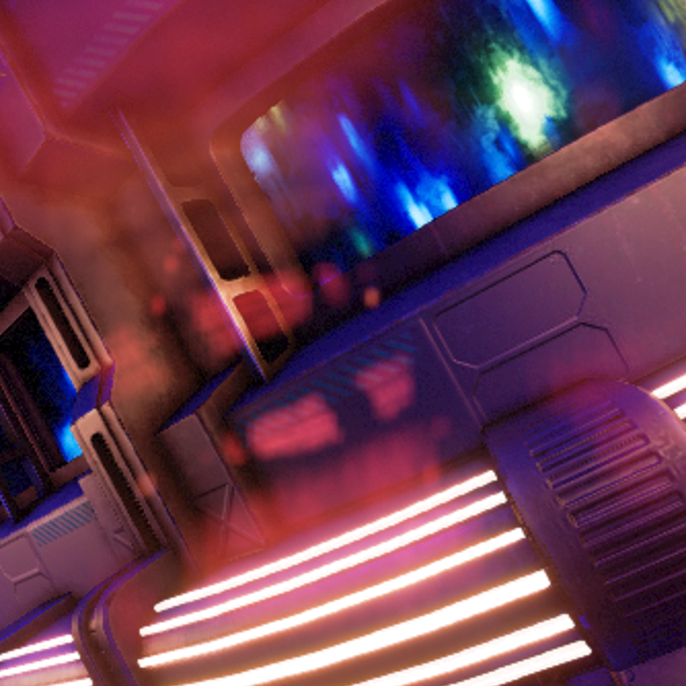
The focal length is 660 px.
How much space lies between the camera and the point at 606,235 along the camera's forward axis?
275cm

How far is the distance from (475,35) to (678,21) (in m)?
1.11

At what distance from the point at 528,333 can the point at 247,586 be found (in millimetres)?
1548

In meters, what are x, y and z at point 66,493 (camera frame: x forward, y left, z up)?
(4.42, 1.97, -1.08)

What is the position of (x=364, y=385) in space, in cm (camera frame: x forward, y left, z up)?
(290, -8, -19)

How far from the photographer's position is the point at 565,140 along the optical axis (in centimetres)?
349

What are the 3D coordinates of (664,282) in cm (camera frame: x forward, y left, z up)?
(274, -124, 23)

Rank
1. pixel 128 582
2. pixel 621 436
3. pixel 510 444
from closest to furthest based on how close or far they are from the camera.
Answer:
pixel 621 436 < pixel 510 444 < pixel 128 582

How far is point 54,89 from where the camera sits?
3219mm

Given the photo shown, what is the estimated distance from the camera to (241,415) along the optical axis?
3159 millimetres

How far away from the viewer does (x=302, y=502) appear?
10.2 feet

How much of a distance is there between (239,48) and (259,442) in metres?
1.95

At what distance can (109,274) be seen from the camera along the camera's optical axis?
11.7 feet

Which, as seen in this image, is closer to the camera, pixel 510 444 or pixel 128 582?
pixel 510 444

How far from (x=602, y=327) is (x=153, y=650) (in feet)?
7.71

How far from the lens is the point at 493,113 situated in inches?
137

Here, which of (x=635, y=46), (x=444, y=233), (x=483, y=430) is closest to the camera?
(x=483, y=430)

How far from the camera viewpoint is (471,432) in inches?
111

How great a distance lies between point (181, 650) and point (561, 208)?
2535 millimetres

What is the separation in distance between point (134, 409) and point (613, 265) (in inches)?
89.8

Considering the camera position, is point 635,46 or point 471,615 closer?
point 471,615

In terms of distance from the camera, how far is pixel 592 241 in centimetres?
275

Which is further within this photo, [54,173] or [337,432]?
[54,173]
